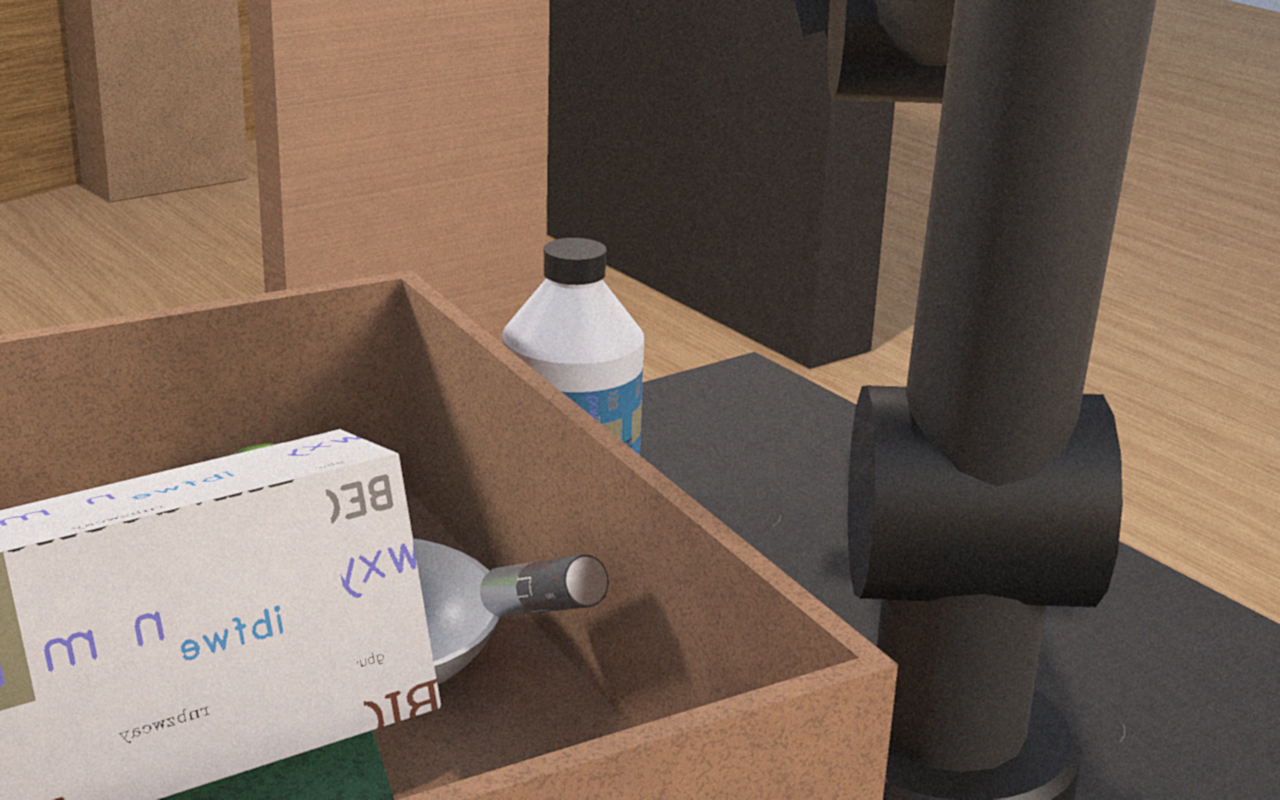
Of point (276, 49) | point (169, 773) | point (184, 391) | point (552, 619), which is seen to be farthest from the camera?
point (276, 49)

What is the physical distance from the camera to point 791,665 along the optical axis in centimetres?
61.4

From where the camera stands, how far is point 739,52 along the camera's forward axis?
2683 millimetres

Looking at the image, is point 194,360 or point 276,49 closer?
point 194,360

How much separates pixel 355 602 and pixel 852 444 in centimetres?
19.7

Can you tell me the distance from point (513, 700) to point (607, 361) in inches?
6.79

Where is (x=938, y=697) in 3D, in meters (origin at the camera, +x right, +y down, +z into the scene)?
(0.110, 0.110, 0.651)

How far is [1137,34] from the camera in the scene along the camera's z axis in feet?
1.76

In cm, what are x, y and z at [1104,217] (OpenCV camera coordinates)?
(15.0, -5.9, 56.7)

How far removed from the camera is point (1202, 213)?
349.6 centimetres

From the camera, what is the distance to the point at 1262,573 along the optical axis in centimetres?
219.3

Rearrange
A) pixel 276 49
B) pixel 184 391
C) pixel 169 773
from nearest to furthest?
pixel 169 773, pixel 184 391, pixel 276 49

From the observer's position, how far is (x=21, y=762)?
587 mm

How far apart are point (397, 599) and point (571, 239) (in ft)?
0.86

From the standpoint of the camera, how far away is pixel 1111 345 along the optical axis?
2854 mm

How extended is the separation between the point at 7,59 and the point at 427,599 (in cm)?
274.4

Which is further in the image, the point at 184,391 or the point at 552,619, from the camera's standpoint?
the point at 184,391

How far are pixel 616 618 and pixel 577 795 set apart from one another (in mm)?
209

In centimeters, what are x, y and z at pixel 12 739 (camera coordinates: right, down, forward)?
(-20.8, 11.3, 58.5)

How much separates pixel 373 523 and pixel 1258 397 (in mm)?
2297

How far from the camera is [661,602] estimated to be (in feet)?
2.27

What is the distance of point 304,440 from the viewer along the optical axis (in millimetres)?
680
